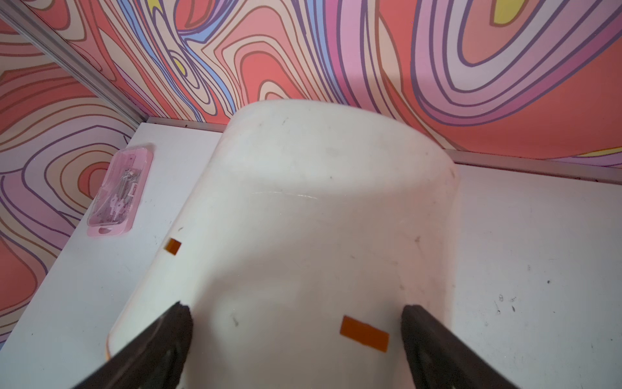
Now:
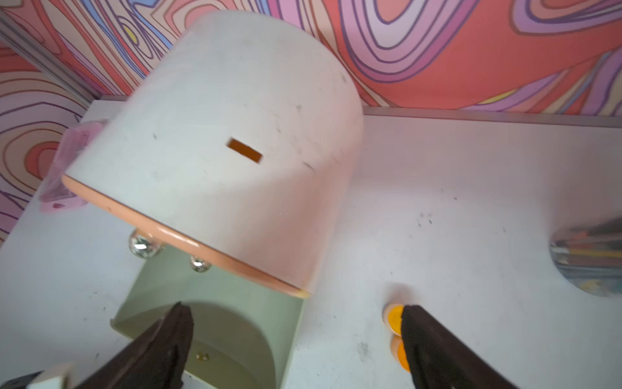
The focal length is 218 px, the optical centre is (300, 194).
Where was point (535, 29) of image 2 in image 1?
out of view
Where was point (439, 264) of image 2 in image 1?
[527, 370]
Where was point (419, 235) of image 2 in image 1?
[498, 324]
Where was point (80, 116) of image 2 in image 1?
[128, 136]
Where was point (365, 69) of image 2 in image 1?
[432, 111]
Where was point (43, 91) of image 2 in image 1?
[98, 115]
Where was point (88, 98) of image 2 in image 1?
[137, 119]
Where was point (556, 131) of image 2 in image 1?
out of view
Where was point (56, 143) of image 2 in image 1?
[107, 163]
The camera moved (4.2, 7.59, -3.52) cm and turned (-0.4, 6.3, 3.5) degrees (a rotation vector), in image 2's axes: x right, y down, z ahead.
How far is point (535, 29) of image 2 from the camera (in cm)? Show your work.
Same point in image 1: out of view, so can't triangulate
Estimated depth ≈ 29.7 cm
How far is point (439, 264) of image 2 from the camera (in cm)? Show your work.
Same point in image 1: (527, 370)
Lens distortion: small, but non-square pixels can throw off triangulation
Estimated depth ≈ 31.3 cm
